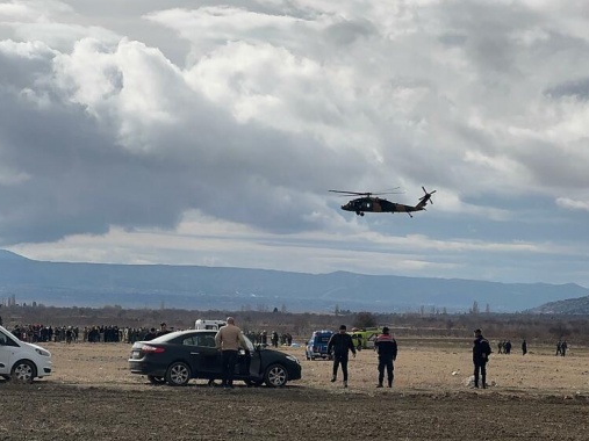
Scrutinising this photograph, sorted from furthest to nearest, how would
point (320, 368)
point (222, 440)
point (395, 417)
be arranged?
point (320, 368)
point (395, 417)
point (222, 440)

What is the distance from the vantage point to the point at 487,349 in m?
32.0

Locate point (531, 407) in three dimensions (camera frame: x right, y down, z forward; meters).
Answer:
(5.15, 4.08, 25.60)

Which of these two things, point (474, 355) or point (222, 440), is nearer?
point (222, 440)

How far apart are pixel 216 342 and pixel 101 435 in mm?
10532

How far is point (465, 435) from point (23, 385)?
11387 millimetres

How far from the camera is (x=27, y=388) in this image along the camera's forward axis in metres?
26.2

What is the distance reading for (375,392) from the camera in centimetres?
2840

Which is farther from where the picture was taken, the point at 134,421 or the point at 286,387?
the point at 286,387

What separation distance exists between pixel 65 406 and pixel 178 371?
6.63 m

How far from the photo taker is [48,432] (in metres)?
18.5

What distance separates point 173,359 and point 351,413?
7125 millimetres

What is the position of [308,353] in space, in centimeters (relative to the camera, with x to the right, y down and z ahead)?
(77, 738, 6520)

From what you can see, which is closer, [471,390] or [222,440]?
[222,440]

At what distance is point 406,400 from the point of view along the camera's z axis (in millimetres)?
26237

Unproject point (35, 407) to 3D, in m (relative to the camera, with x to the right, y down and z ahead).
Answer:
(-4.86, 3.52, 21.97)

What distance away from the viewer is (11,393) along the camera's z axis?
2457 cm

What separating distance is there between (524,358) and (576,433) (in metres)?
56.7

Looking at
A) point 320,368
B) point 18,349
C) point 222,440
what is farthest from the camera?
point 320,368

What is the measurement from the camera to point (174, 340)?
29.1 meters

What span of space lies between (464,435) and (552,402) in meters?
8.19

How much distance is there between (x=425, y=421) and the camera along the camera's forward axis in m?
21.8

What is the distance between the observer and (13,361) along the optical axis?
28290 millimetres
